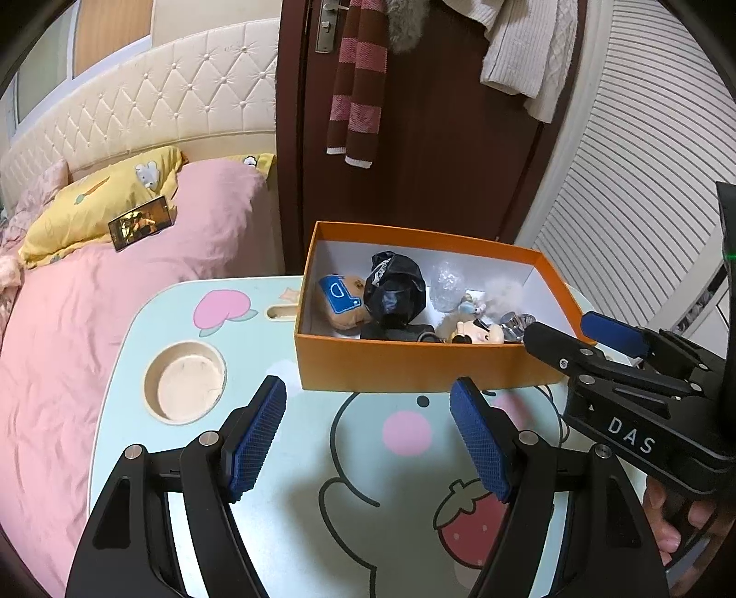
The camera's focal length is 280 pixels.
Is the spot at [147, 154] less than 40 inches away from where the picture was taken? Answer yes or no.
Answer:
Yes
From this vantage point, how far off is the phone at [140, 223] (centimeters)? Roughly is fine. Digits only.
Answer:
43
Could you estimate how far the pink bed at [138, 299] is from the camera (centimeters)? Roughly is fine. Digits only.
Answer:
34
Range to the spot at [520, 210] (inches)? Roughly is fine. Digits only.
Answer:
31
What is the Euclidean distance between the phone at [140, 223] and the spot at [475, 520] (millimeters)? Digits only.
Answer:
704
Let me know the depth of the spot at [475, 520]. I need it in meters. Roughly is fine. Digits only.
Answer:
0.14
